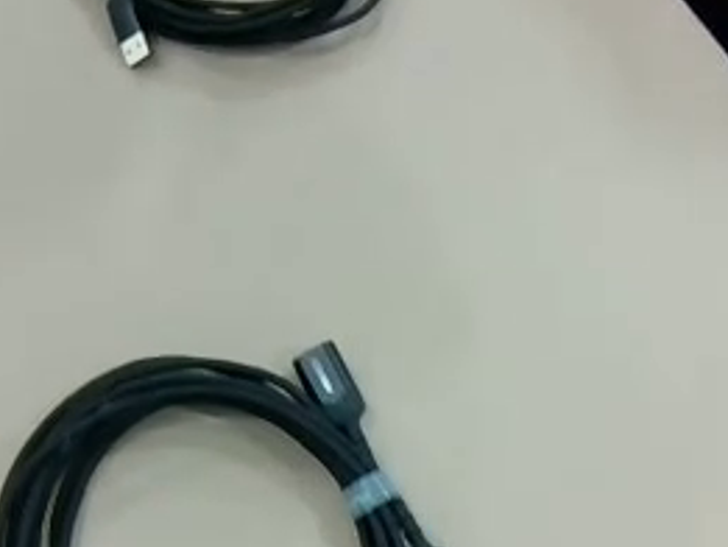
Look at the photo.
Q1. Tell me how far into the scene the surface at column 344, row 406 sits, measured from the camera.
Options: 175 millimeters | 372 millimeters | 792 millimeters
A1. 372 millimeters

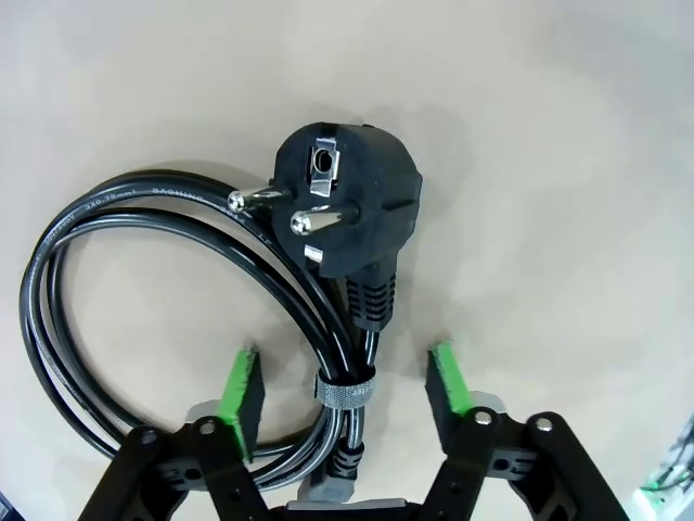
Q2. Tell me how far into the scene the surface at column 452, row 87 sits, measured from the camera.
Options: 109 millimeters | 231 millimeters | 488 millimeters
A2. 109 millimeters

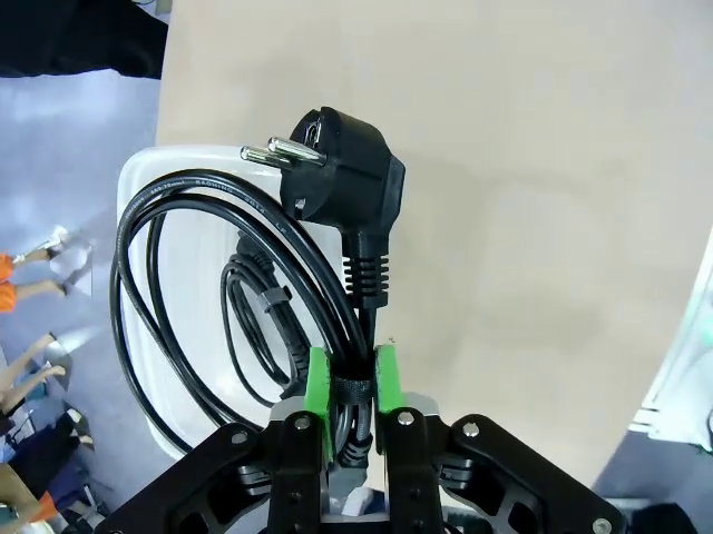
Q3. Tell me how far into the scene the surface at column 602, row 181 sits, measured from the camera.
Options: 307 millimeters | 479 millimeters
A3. 307 millimeters

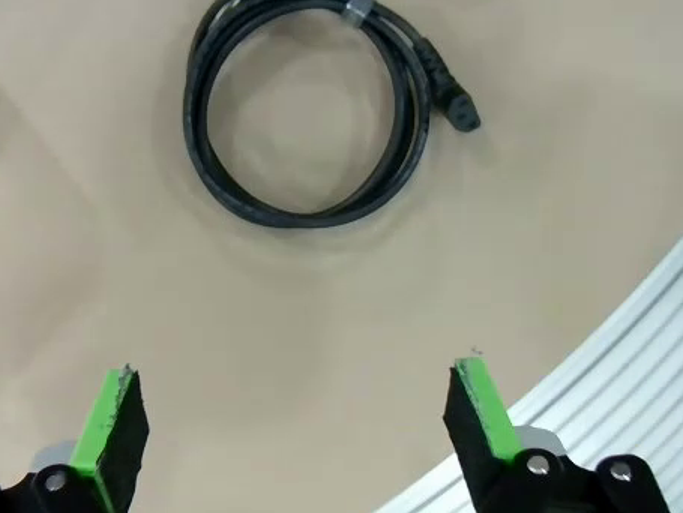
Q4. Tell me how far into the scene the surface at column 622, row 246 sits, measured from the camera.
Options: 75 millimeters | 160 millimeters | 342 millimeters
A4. 342 millimeters

